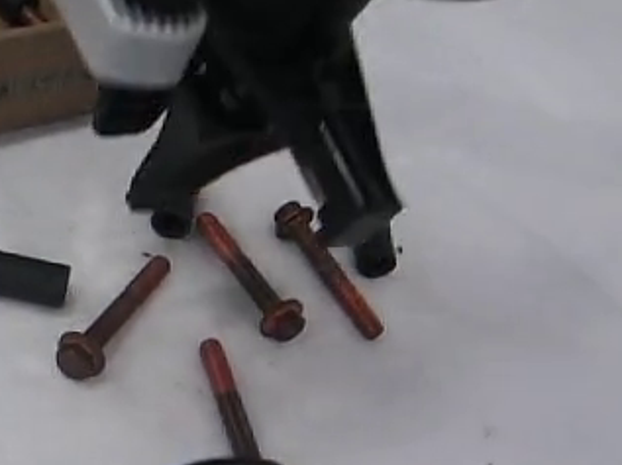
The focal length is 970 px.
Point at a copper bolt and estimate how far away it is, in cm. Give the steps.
Position in the image: (293, 222)
Endpoints: (281, 208), (383, 327)
Size in the image = sqrt((383 - 281)^2 + (327 - 208)^2) = 157 px
Physical size ≈ 7.2 cm
Distance from the camera = focal length * physical size / size in the image = 970 * 7.2 / 157 = 44.5 cm
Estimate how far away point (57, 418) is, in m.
0.360
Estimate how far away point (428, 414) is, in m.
0.400
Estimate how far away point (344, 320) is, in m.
0.421
